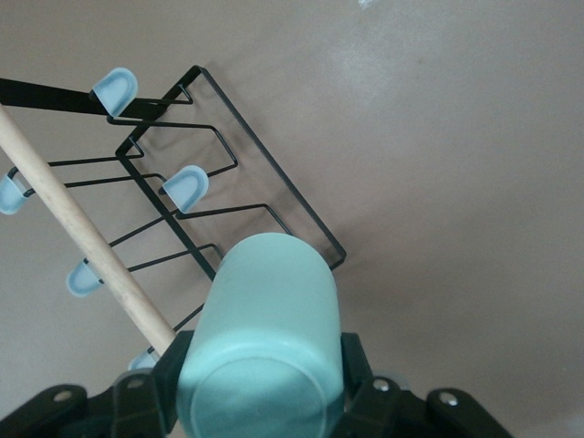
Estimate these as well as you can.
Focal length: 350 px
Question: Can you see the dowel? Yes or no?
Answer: Yes.

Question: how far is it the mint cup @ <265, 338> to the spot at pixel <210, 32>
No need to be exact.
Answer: 31 cm.

